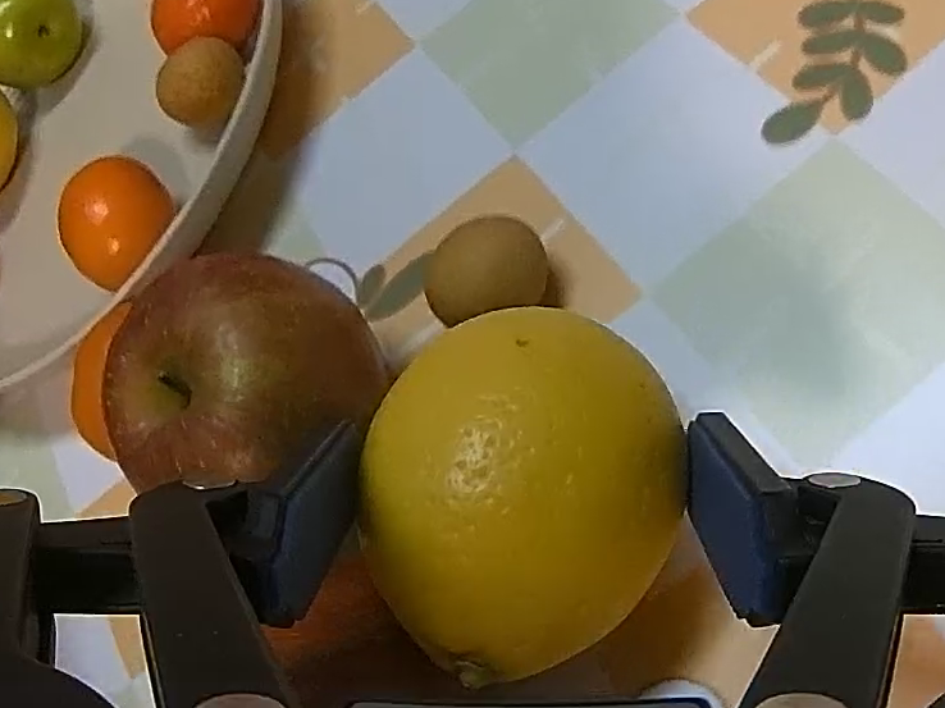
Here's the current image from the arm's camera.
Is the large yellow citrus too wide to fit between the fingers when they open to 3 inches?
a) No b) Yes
a) No

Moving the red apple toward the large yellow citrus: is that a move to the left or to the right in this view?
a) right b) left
a) right

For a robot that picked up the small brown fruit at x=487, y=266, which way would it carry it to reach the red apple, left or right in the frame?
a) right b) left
b) left

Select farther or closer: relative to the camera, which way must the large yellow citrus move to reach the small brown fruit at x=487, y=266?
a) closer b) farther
b) farther

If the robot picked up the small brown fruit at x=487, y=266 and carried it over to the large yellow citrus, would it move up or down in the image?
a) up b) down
b) down

